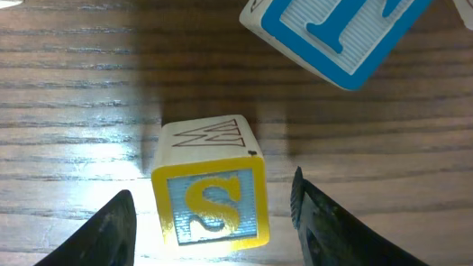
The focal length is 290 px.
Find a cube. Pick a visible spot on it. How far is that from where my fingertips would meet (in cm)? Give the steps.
Where the fingertips would meet: pixel (205, 209), depth ≈ 9.5 cm
Cube: pixel (207, 177), depth ≈ 7.6 cm
Forward = object depth − fingertip depth = 7.6 − 9.5 = -1.9 cm
Right of the fingertips ≈ 0.1 cm
Down from the fingertips ≈ -1.5 cm
Total distance = √(forward² + right² + down²) = √((-1.9)² + 0.1² + (-1.5)²) = 2.4 cm
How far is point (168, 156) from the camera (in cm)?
7.9
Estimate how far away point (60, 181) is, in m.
0.108
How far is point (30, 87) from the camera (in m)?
0.097
